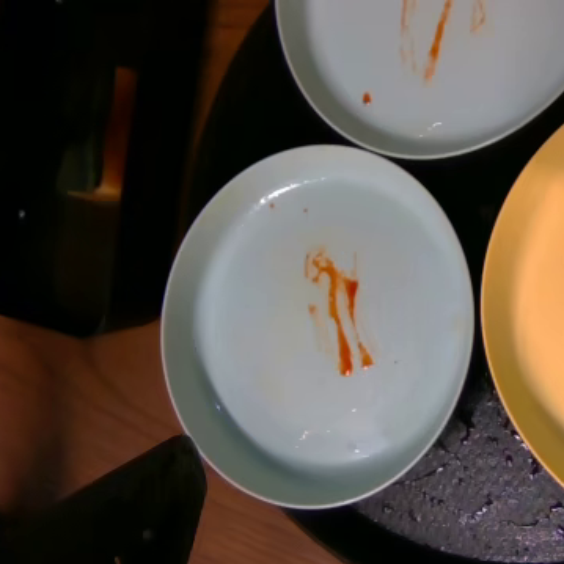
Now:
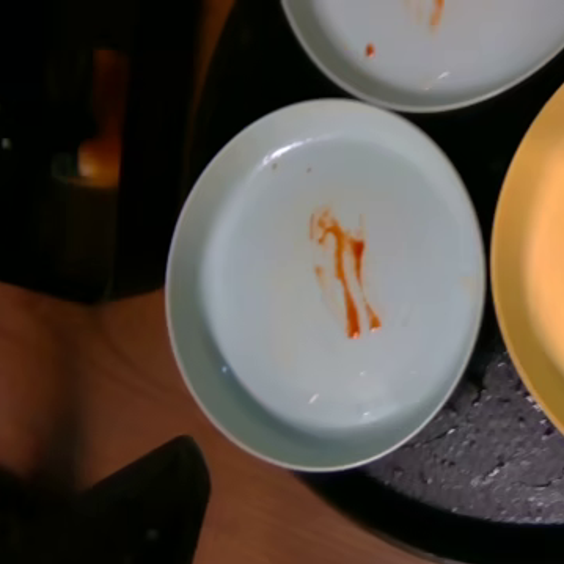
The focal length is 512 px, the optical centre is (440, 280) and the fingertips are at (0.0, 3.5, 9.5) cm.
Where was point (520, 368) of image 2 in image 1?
[508, 407]
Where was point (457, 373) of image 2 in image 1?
[447, 412]
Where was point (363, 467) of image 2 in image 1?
[353, 504]
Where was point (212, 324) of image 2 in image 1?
[206, 357]
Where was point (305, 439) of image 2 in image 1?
[295, 475]
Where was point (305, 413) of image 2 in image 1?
[296, 450]
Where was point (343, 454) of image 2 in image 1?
[333, 492]
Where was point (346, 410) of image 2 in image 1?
[337, 447]
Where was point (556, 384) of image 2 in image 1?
[543, 424]
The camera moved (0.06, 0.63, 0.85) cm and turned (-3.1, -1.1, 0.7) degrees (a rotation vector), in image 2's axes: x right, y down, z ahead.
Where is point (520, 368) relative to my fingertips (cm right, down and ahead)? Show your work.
In image 1: (508, 407)
Lens distortion: small, but the shift is too small to rely on once the turn is undone
Estimated depth ≈ 21.3 cm
Right of the camera = (x - centre x) * depth / focal length = (520 - 440) * 21.3 / 512 = 3.3 cm
Down from the camera = (y - centre y) * depth / focal length = (368 - 280) * 21.3 / 512 = 3.7 cm
Offset = (right, down, depth) - fingertips = (3.3, 3.7, 21.3) - (0.0, 3.5, 9.5) = (3.3, 0.2, 11.8) cm
Between the fingers? no
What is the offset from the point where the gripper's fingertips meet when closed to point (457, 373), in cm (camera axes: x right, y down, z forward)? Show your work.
In image 1: (447, 412)
Lens distortion: small
Without the rotation = (447, 412) rotated by (3.1, 1.1, -0.7) degrees = (458, 383)
Parallax in y = 383 - 373 = 10 px
Pixels from centre = 383 - 280 = 103 px
Depth = (focal length * move down - pixels from centre * move ahead) / parallax = (512 * 0.63 - 103 * 0.85) / 10 = (322.56 - 87.55) / 10 = 235.01 / 10 = 23.5 cm
Right of the camera = (x - centre x) * depth / focal length = (457 - 440) * 23.5 / 512 = 0.8 cm
Down from the camera = (y - centre y) * depth / focal length = (373 - 280) * 23.5 / 512 = 4.3 cm
Offset = (right, down, depth) - fingertips = (0.8, 4.3, 23.5) - (0.0, 3.5, 9.5) = (0.8, 0.8, 14.0) cm
Between the fingers? no
